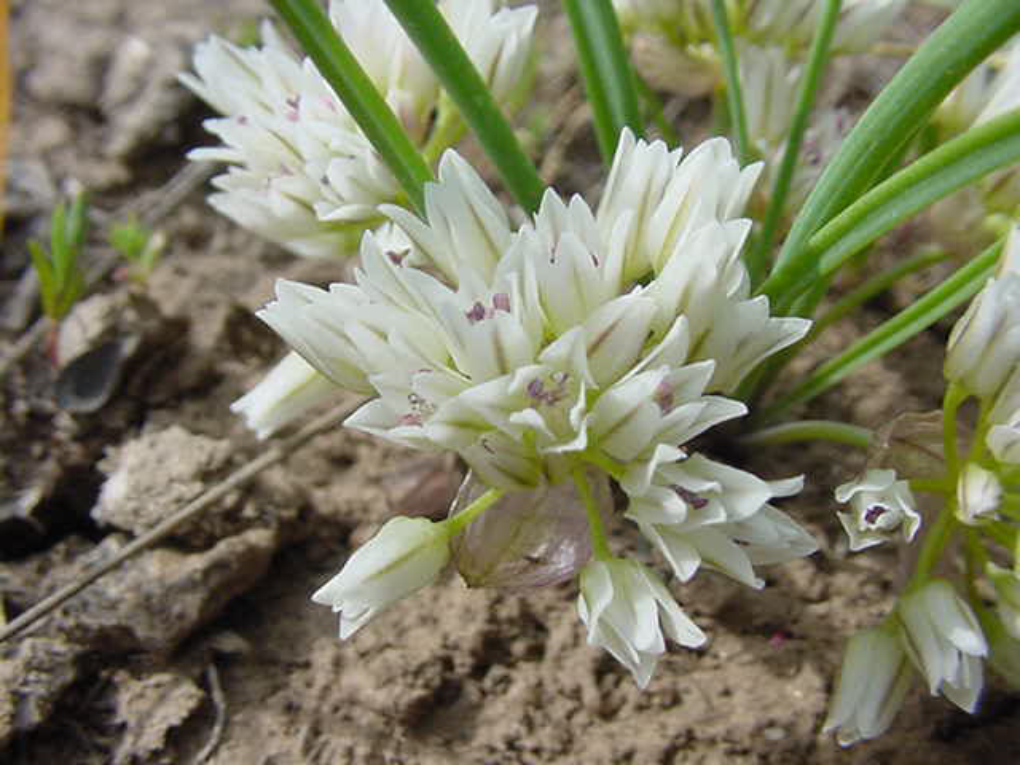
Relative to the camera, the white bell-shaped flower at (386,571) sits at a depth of 121mm.
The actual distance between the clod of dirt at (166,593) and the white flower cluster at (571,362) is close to 50mm.
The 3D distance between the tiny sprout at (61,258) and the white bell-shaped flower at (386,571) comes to 63mm.
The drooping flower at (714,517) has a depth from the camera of 118mm.
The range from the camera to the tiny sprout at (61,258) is 165mm.
